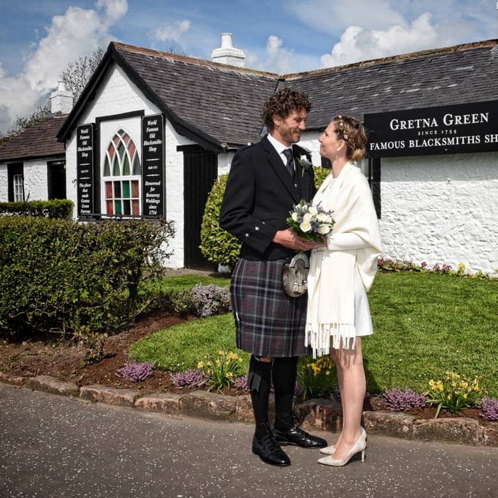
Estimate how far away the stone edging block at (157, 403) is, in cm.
530.9
